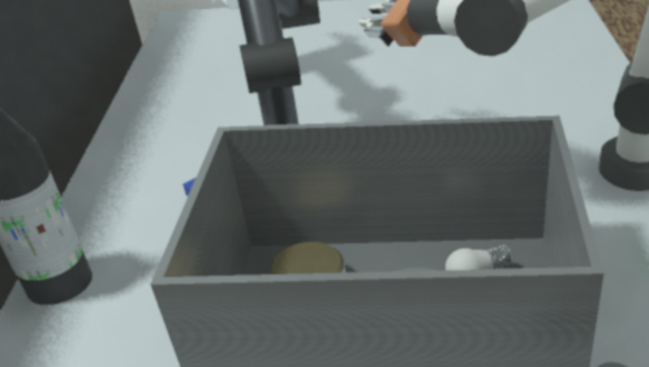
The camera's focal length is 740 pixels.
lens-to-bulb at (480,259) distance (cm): 81
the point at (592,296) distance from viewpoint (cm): 60
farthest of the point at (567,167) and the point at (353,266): point at (353,266)
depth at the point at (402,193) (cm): 87
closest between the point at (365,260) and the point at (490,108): point at (365,260)
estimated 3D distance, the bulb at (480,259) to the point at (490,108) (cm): 42
